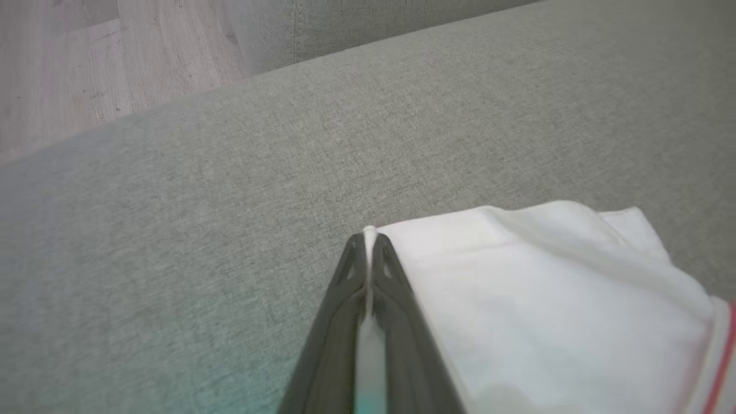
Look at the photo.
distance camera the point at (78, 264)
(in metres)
It's roughly 0.105 m from the lens.
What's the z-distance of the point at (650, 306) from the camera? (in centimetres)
9.6 cm from the camera.
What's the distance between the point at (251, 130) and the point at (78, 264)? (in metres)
My estimate is 0.088 m.
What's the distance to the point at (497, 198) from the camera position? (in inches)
Estimated at 4.6 in.
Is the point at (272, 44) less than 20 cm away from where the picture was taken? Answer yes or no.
no
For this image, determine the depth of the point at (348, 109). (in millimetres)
About 138 mm from the camera.
